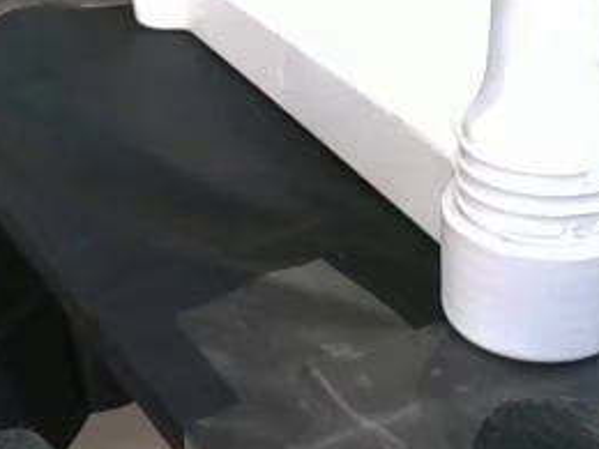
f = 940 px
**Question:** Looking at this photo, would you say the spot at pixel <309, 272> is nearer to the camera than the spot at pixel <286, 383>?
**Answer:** no

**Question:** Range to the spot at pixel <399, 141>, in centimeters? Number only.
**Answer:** 32.1

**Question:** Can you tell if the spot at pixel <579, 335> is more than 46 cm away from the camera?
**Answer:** no

